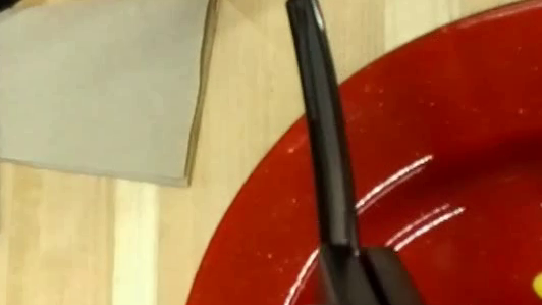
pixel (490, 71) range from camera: 22.2 cm
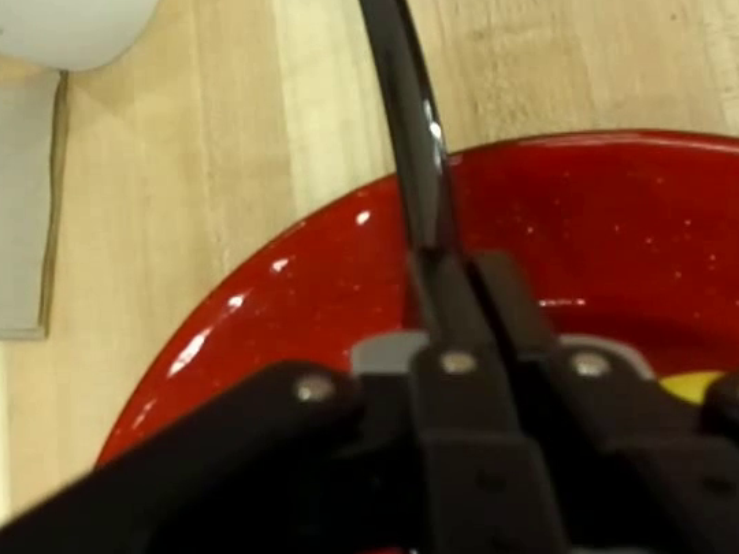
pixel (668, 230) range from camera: 20.5 cm
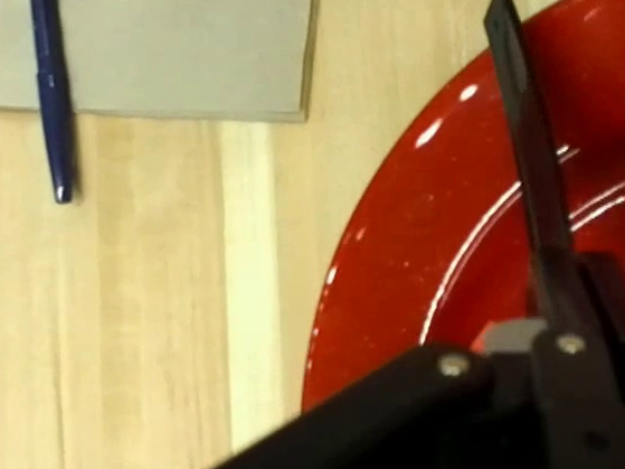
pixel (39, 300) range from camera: 40.0 cm
